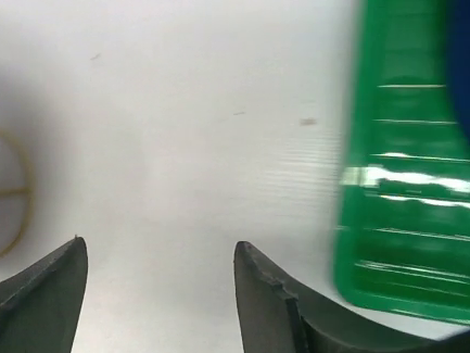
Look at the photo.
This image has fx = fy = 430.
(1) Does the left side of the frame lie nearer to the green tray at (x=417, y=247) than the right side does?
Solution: No
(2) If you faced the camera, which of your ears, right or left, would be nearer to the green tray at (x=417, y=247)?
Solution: Left
